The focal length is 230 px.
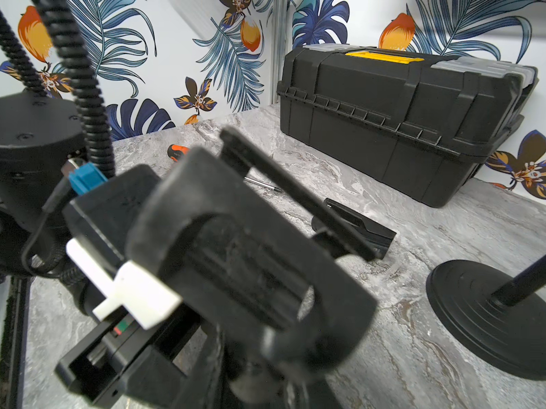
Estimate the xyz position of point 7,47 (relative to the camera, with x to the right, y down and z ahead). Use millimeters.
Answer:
(-170, -94, 133)

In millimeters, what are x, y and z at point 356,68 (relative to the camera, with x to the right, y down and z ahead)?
(146, -226, 414)

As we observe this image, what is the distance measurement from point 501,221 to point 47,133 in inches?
22.29

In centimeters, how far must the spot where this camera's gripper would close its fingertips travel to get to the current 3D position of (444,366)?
23.3

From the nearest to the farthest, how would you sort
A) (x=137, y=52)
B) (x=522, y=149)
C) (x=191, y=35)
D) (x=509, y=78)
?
(x=509, y=78) → (x=522, y=149) → (x=137, y=52) → (x=191, y=35)

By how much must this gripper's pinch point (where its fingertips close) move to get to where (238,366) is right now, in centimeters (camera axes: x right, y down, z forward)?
(-0.4, -0.5, -2.9)

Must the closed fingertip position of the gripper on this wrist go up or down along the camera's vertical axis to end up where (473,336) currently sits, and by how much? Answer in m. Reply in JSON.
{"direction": "down", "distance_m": 0.070}

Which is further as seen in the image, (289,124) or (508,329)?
(289,124)

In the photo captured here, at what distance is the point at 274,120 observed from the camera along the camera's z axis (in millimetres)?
695

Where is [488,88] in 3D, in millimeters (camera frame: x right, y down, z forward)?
(271, -136, 306)

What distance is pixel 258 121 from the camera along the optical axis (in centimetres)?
68.4

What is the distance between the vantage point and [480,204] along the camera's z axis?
0.42 metres

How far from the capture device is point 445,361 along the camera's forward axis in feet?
0.76

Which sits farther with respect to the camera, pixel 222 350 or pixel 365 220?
pixel 365 220

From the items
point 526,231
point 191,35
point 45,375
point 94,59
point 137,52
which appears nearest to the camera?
point 45,375

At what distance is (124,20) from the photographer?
50.6 centimetres

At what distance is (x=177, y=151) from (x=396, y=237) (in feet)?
1.38

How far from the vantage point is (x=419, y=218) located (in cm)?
38.8

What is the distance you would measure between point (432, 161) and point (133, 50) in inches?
26.98

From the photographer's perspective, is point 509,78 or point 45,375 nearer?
point 45,375

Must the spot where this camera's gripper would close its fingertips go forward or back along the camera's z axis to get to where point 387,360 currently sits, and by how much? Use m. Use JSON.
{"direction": "forward", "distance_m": 0.133}

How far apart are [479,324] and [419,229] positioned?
5.78 inches

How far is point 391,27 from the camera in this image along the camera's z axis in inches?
21.15

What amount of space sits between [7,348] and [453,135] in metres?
0.57

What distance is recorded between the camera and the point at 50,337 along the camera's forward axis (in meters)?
0.22

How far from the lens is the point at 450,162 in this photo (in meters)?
0.35

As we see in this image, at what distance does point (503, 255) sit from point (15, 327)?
598mm
